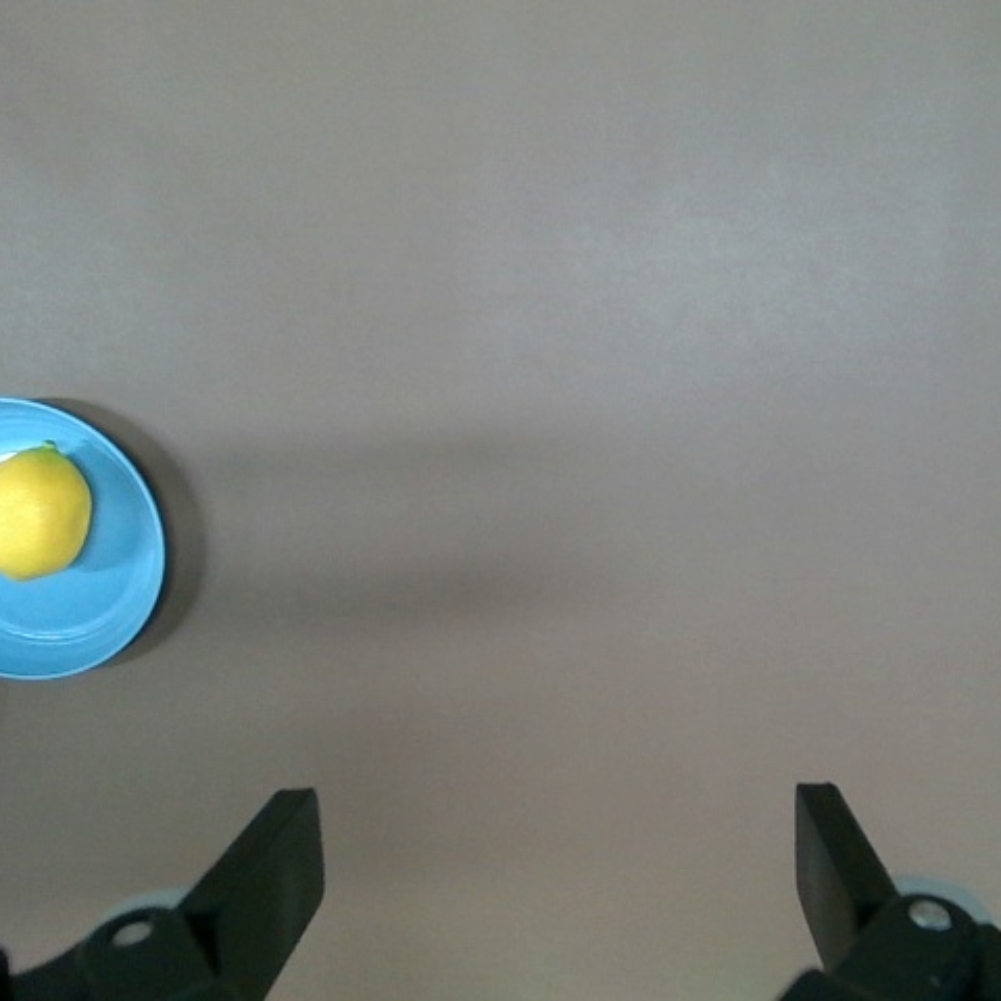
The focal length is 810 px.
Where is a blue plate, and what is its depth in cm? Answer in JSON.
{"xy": [59, 624], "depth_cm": 57.6}
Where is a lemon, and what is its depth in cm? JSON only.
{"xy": [32, 501], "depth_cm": 50.9}
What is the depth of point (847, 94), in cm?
53.0
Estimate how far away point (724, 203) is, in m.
0.542
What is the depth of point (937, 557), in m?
0.592
